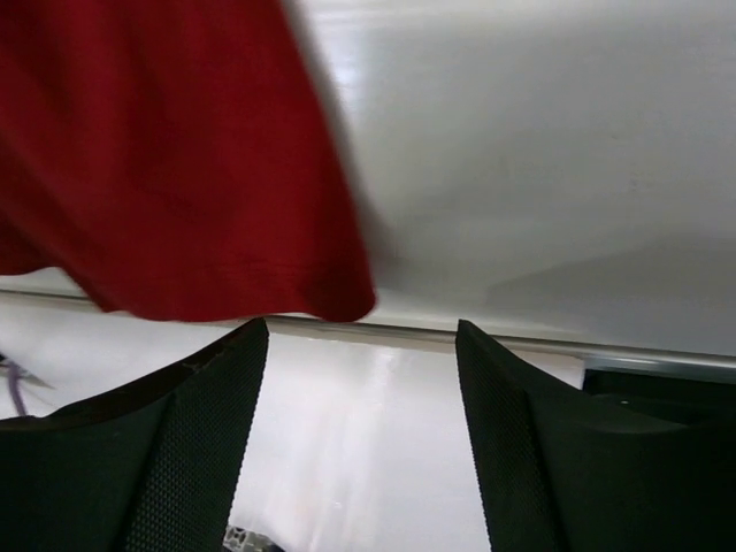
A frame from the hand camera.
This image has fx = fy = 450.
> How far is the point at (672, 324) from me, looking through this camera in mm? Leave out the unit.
142
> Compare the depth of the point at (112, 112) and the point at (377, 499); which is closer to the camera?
point at (112, 112)
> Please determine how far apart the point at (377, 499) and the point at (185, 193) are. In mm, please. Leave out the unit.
289
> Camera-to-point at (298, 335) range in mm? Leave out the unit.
201
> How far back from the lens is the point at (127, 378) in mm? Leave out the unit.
309
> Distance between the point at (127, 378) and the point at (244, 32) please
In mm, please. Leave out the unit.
279
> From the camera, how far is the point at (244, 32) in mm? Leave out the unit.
108
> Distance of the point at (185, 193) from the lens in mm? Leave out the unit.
145
